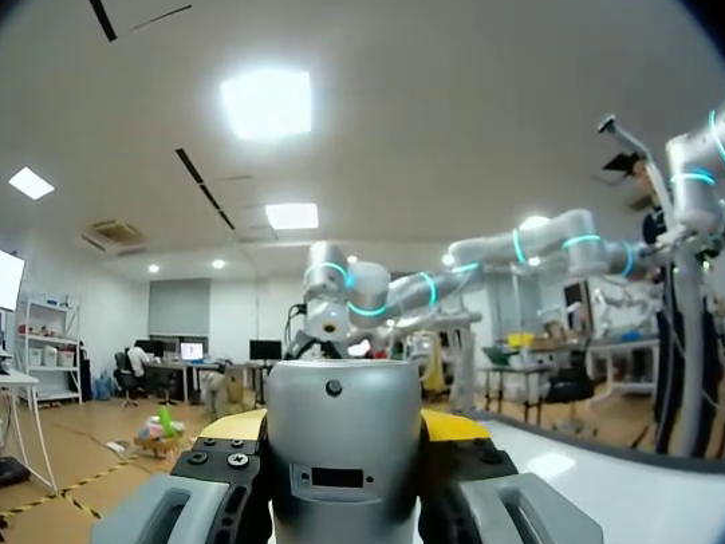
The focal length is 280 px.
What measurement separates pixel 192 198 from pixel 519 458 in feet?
11.13

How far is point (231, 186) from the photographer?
2654mm

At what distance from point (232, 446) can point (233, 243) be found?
14.255 feet

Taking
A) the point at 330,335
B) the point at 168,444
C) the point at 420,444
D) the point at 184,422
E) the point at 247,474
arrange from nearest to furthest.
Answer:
the point at 247,474 < the point at 420,444 < the point at 330,335 < the point at 168,444 < the point at 184,422

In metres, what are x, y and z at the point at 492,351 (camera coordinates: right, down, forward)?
(1.227, 0.728, 2.393)

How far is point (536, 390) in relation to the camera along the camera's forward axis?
1919 millimetres

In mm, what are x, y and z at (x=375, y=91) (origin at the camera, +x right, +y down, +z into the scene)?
(108, -1282, 1723)

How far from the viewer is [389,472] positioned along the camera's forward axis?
0.07m

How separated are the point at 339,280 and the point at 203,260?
176.75 inches

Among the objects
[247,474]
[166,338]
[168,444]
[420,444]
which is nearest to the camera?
[247,474]

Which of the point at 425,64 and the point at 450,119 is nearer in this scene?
the point at 425,64

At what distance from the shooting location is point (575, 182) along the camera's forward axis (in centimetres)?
265.0

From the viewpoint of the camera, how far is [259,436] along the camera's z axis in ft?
0.25

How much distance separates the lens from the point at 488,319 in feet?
16.78

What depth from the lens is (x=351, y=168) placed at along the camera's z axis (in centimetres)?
262.1

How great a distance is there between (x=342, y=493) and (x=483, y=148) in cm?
279.4

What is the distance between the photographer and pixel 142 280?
4.36 meters

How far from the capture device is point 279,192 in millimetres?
2893

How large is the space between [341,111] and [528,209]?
2.88 meters

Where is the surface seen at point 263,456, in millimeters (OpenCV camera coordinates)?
(-30, 56, 70)

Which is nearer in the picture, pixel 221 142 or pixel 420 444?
pixel 420 444

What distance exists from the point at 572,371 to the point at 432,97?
8.542 feet

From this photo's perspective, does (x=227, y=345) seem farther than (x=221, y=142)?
Yes
